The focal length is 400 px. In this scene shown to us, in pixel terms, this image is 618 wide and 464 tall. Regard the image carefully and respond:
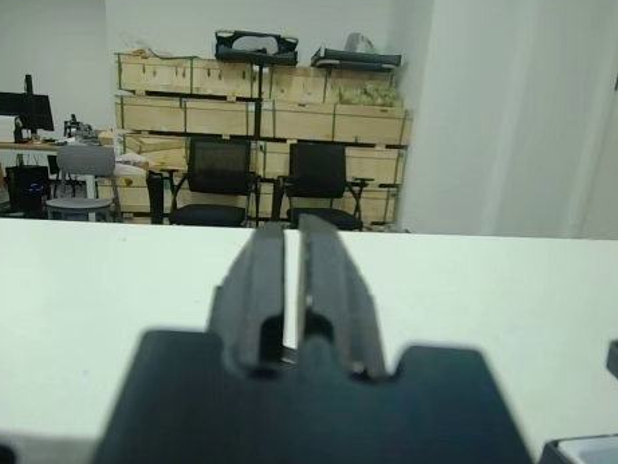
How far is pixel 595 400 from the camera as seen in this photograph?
0.263 meters

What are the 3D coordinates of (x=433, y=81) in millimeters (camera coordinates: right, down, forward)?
(848, -1025, 2855)

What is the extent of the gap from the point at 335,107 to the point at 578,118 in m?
1.698

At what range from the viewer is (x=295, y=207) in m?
2.935

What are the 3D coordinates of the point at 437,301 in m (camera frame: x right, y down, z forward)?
(0.134, 0.073, 0.417)

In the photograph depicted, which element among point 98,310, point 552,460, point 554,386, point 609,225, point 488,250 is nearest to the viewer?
point 552,460

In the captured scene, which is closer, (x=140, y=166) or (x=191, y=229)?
(x=191, y=229)

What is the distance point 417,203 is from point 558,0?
5.137ft

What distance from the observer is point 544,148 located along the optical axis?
9.782ft

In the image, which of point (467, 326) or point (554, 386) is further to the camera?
point (467, 326)

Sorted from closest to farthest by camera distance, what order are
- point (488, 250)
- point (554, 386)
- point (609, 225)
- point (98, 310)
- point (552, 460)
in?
1. point (552, 460)
2. point (554, 386)
3. point (98, 310)
4. point (488, 250)
5. point (609, 225)

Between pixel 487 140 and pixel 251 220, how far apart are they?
1.793m

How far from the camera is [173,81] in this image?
9.716 feet

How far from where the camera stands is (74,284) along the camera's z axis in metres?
0.407

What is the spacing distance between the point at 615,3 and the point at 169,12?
10.335 feet

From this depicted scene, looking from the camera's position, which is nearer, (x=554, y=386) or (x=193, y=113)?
(x=554, y=386)

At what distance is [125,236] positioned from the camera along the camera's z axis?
0.608 m

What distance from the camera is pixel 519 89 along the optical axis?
9.507 ft

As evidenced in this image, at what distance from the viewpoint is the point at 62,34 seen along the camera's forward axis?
150.43 inches

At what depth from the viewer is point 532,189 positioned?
303.4 centimetres

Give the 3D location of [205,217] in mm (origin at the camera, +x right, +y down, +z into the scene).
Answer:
(-670, -91, 2549)

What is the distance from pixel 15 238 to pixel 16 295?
0.793 ft

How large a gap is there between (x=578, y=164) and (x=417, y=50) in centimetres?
142.2
